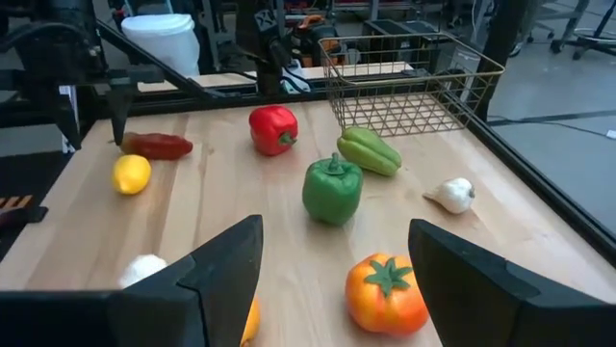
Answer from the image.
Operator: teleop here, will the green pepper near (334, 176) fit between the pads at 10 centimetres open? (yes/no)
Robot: Yes.
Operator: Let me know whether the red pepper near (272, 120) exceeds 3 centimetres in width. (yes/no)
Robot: Yes.
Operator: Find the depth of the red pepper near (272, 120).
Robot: Roughly 49.8 centimetres.
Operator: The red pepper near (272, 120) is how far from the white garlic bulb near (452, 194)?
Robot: Roughly 28.5 centimetres.
